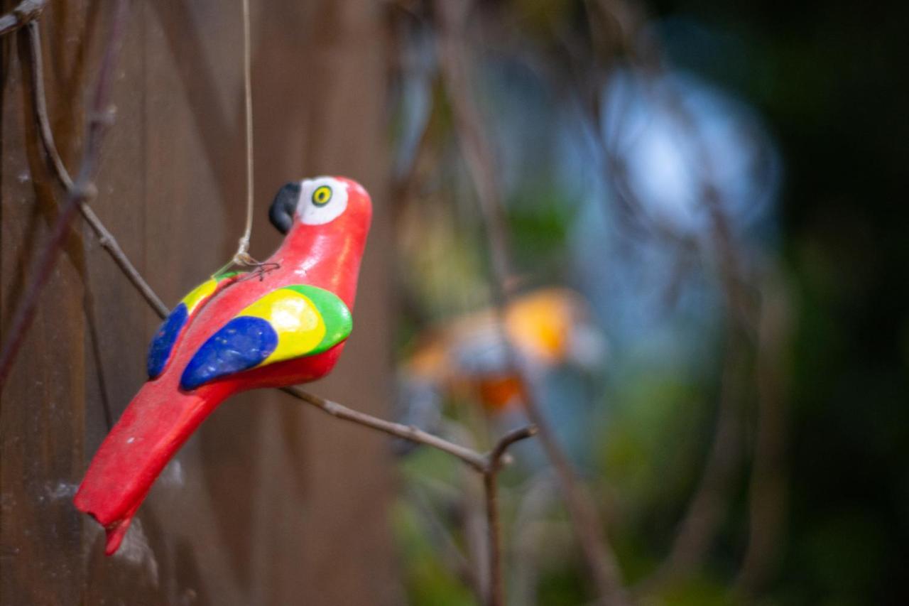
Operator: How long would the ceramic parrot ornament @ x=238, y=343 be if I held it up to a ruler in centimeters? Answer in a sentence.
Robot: Tip to tip, the ceramic parrot ornament @ x=238, y=343 measures about 10.2 centimeters.
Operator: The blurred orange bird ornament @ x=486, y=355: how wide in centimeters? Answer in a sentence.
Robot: Width-wise, the blurred orange bird ornament @ x=486, y=355 comes in at 5.8 centimeters.
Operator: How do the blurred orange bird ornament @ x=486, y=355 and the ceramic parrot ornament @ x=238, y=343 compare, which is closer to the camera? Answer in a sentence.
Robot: Of the blurred orange bird ornament @ x=486, y=355 and the ceramic parrot ornament @ x=238, y=343, the camera is closer to the ceramic parrot ornament.
